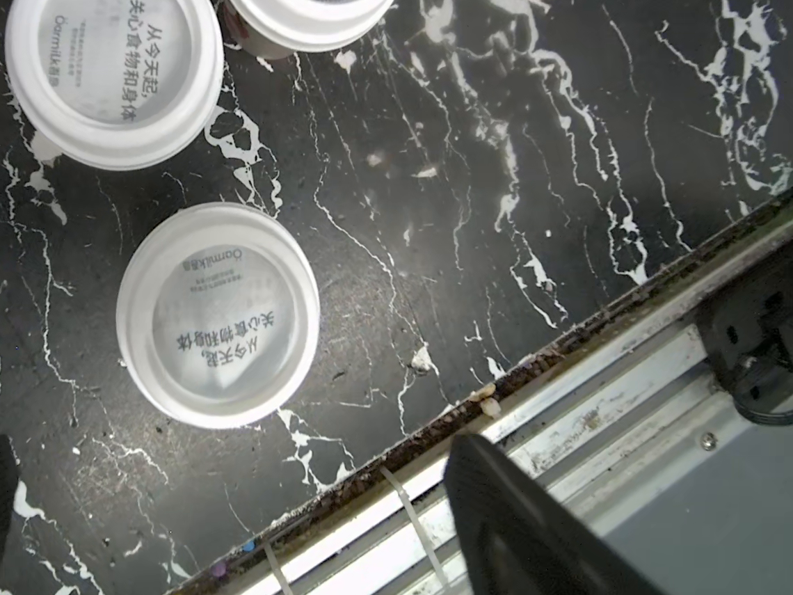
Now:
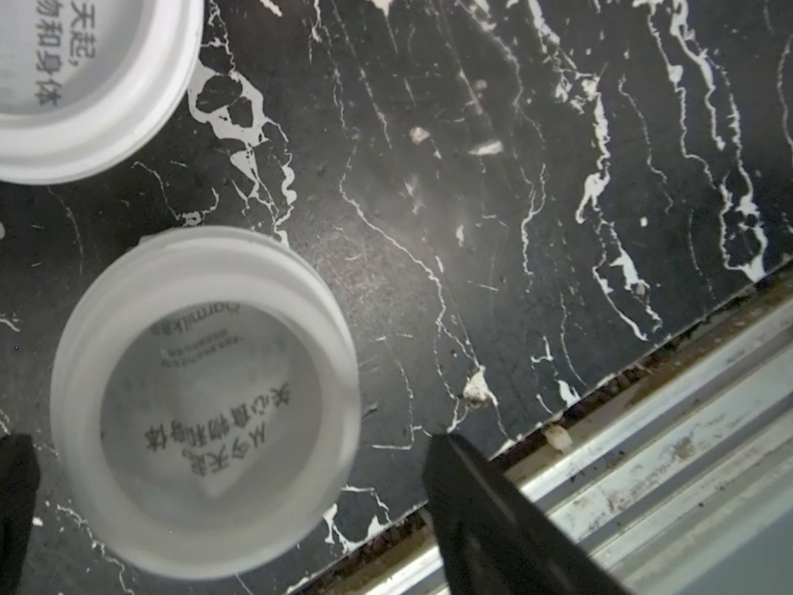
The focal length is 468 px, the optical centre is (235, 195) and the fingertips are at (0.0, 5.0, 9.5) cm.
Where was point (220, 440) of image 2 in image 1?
[227, 343]
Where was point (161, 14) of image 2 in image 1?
[202, 67]
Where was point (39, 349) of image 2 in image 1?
[86, 310]
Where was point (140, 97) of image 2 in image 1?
[186, 117]
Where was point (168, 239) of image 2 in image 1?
[196, 208]
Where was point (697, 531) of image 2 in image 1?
[605, 490]
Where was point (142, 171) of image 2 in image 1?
[169, 179]
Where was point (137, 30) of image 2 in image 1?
[186, 76]
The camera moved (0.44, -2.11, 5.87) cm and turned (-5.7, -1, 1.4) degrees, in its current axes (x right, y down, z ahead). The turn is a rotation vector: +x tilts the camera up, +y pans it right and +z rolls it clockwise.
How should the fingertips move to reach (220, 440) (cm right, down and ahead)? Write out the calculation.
Same point in image 1: (227, 343)
Lens distortion: small
Corrected for the turn = (227, 343) rotated by (5.7, 1, -1.4) degrees = (238, 293)
Parallax in y = 293 - 440 = -147 px
Pixels from centre = 293 - 195 = 98 px
Depth = (focal length × move down - pixels from centre × move ahead) / parallax = (468 × (-2.11) - 98 × 5.87) / (-147) = (-987.48 - 575.26) / (-147) = -1562.74 / (-147) = 10.6 cm
Right of the camera ≈ -0.3 cm
Down from the camera ≈ 5.2 cm
Offset = (right, down, depth) - fingertips = (-0.3, 5.2, 10.6) - (0.0, 5.0, 9.5) = (-0.3, 0.2, 1.1) cm
Would closing now pinch that exact spot? maybe
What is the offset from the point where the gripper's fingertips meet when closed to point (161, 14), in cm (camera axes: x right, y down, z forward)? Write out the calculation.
Same point in image 1: (202, 67)
Lens distortion: small
Corrected for the turn = (202, 67) rotated by (5.7, 1, -1.4) degrees = (205, 16)
Parallax in x = 205 - 161 = 44 px
Pixels from centre = 205 - 235 = -30 px
Depth = (focal length × move right - pixels from centre × move ahead) / parallax = (468 × 0.44 - (-30) × 5.87) / 44 = (205.92 - (-176.1)) / 44 = 382.02 / 44 = 8.7 cm
Right of the camera ≈ -1.4 cm
Down from the camera ≈ -3.1 cm
Offset = (right, down, depth) - fingertips = (-1.4, -3.1, 8.7) - (0.0, 5.0, 9.5) = (-1.4, -8.1, -0.8) cm
Would closing now pinch that exact spot? no
